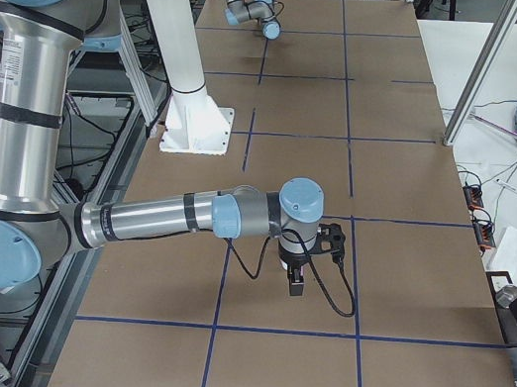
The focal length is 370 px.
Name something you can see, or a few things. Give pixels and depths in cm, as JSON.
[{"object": "aluminium frame post", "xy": [507, 16], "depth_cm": 102.9}]
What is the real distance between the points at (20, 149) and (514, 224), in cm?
148.9
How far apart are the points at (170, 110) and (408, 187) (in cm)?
93.9
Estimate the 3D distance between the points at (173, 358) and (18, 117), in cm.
68.1
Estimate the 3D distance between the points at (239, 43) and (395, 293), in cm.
149.0
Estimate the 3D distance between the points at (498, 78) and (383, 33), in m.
0.637
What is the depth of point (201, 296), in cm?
107.9
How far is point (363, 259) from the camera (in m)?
1.149
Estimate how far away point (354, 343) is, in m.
0.999
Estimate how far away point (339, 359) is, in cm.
97.5
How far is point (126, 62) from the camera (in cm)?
122.5
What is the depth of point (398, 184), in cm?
133.3
